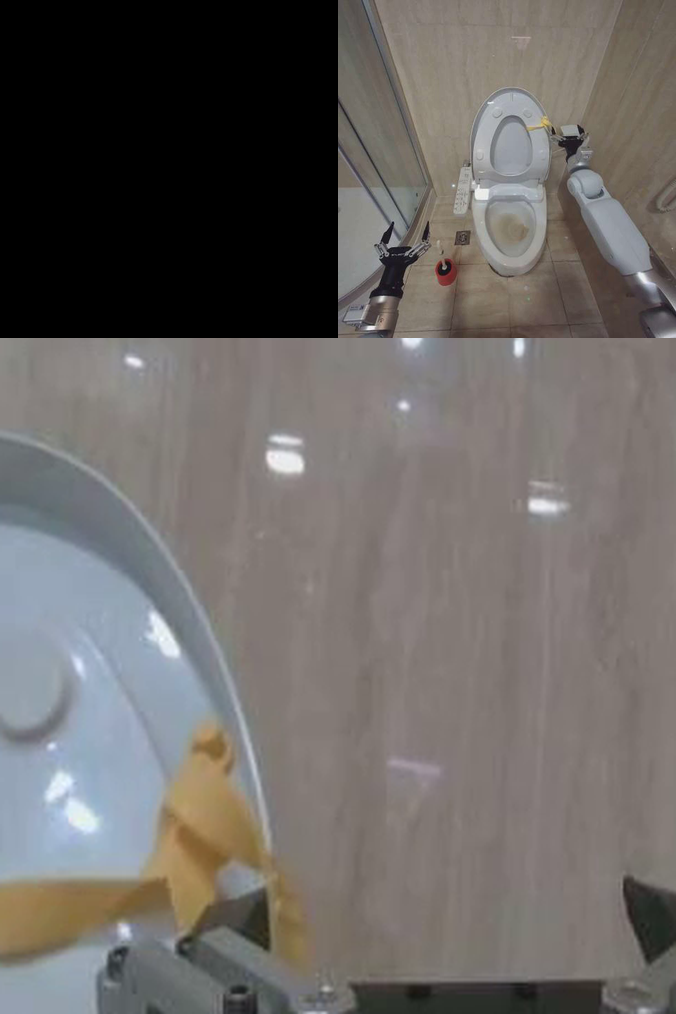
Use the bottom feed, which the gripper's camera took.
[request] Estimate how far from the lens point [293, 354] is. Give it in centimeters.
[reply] around 61.1 centimeters
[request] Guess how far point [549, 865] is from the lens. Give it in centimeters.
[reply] around 52.8 centimeters
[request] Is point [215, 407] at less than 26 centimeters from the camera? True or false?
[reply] false
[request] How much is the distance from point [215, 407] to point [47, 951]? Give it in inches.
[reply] around 16.8 inches
